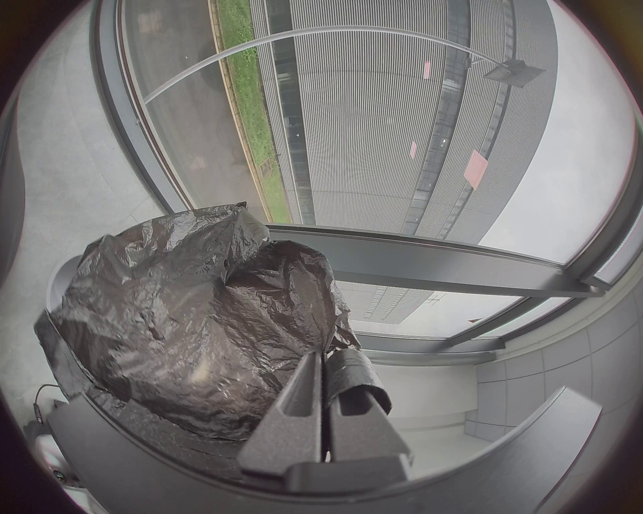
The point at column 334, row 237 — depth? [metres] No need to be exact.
0.60
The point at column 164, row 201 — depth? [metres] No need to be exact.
0.51
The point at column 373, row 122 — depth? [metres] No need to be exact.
0.32
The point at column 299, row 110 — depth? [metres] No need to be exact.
0.33
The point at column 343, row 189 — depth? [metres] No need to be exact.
0.49
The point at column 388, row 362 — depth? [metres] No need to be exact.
1.87
